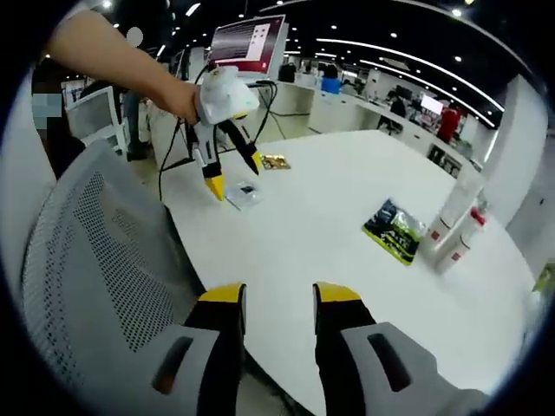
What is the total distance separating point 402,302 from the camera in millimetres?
197

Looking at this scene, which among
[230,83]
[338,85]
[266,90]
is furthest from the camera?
[266,90]

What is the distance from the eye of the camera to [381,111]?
7.568 feet

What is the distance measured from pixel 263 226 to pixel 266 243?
0.110 feet

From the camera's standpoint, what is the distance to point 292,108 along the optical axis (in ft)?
11.698

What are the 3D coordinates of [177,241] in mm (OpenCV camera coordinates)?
(-158, 57, 251)

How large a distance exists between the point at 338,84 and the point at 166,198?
10.606 feet

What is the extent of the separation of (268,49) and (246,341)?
67.0 centimetres

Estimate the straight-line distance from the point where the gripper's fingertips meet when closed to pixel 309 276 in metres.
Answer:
0.111

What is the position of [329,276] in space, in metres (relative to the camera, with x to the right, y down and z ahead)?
(0.069, 0.097, 0.230)

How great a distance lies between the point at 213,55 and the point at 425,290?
957 mm

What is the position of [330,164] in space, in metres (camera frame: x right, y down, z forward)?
(0.141, -0.110, 0.478)

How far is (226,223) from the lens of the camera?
0.918 ft

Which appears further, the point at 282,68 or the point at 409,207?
the point at 282,68

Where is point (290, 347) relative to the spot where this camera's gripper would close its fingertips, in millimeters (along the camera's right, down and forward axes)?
(2, 100, 28)

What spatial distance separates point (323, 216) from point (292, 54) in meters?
6.002

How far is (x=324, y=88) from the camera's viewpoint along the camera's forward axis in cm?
258.0

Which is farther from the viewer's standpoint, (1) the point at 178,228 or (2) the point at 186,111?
(1) the point at 178,228

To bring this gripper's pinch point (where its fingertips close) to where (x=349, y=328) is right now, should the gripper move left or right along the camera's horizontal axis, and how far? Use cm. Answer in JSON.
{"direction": "right", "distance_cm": 1.8}

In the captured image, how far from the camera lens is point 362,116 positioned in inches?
99.62

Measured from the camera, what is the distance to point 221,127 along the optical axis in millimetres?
285

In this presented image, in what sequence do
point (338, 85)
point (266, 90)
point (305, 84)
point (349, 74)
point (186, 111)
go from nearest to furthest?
point (186, 111) → point (338, 85) → point (305, 84) → point (266, 90) → point (349, 74)

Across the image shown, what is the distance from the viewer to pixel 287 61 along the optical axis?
4.245m

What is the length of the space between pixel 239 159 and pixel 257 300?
1.094 feet

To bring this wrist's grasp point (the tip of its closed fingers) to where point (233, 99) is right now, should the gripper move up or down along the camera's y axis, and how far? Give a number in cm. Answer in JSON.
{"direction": "up", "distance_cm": 19.0}

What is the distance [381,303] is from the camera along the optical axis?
198mm

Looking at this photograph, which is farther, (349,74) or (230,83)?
(349,74)
